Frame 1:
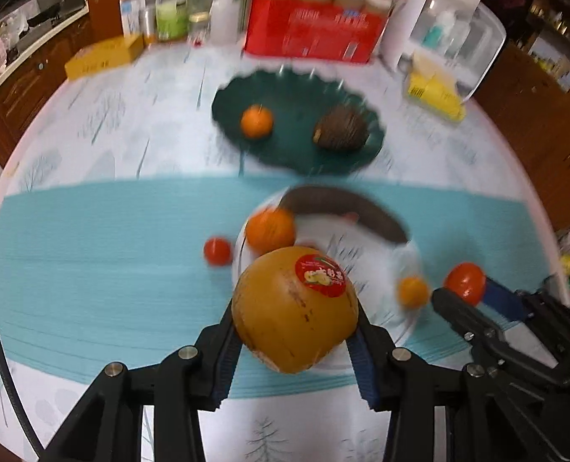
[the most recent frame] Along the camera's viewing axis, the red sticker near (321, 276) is 9 cm out.
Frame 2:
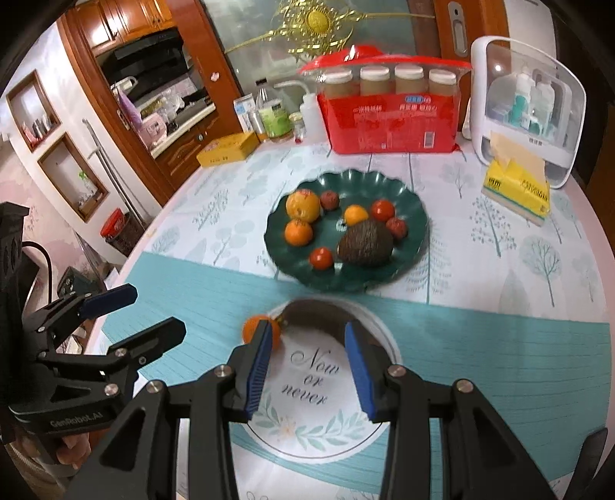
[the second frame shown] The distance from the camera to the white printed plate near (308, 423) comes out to 21 cm.
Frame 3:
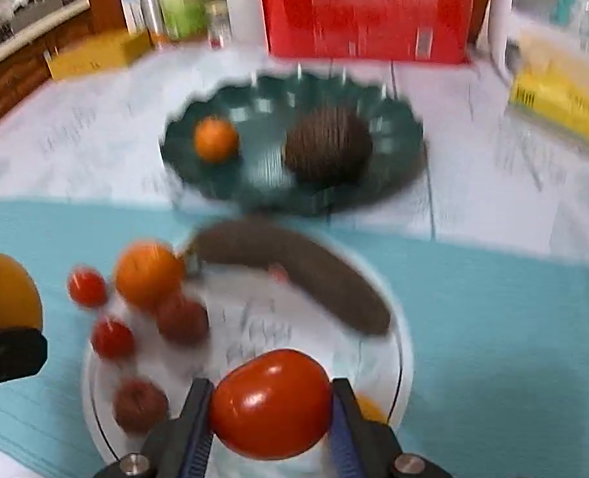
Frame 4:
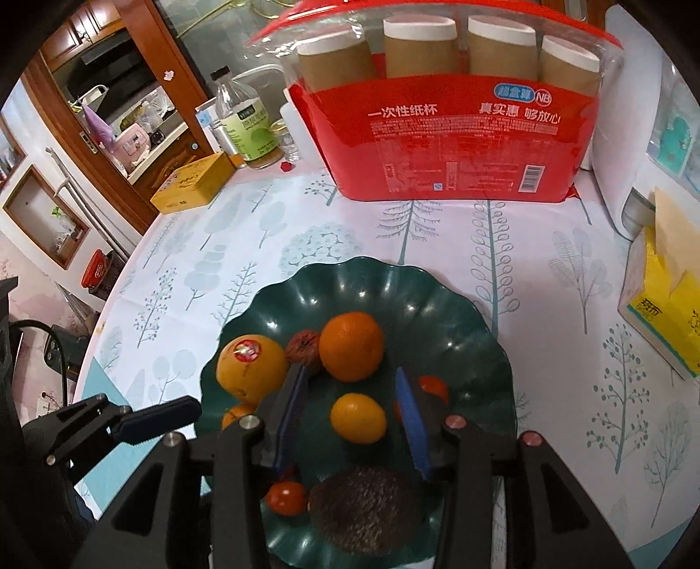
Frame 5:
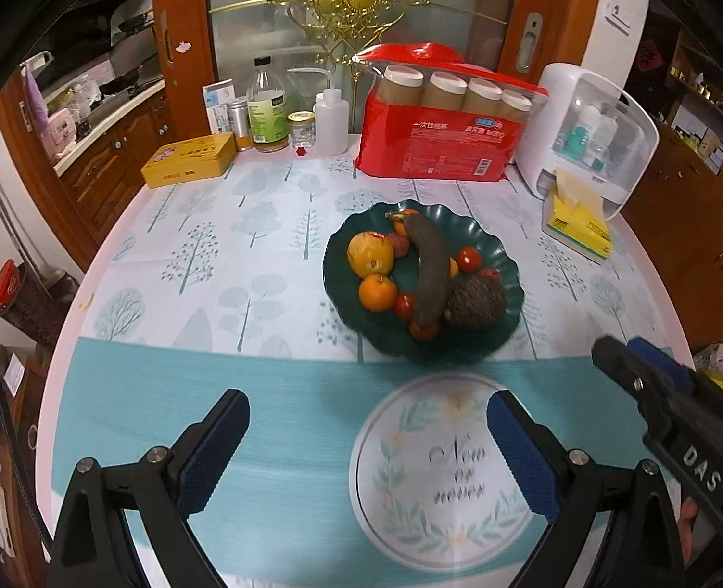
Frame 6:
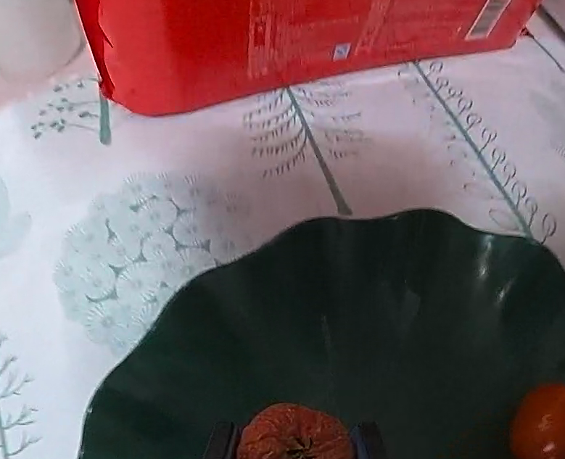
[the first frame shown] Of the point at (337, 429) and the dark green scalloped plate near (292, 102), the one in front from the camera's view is the point at (337, 429).
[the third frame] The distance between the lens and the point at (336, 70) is 50 cm.
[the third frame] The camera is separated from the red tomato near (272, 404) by 10 cm.
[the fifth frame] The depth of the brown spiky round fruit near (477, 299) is 28 cm.
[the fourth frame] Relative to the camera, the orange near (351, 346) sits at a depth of 17 cm.
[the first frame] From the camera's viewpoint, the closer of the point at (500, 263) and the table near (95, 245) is the table near (95, 245).
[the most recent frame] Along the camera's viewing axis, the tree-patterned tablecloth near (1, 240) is 19 cm out.
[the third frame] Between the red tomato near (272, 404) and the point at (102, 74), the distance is 68 cm.
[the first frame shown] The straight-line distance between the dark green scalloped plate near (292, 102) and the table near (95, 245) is 33 cm.
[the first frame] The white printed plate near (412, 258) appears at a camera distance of 27 cm.
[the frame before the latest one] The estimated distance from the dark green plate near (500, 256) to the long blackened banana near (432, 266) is 13 cm.
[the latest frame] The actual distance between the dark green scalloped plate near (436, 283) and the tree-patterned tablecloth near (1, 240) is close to 20 cm.
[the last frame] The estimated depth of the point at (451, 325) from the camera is 16 cm.
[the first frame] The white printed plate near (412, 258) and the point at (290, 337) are 24 cm apart.
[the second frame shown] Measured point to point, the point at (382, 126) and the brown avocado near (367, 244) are 29 cm apart.
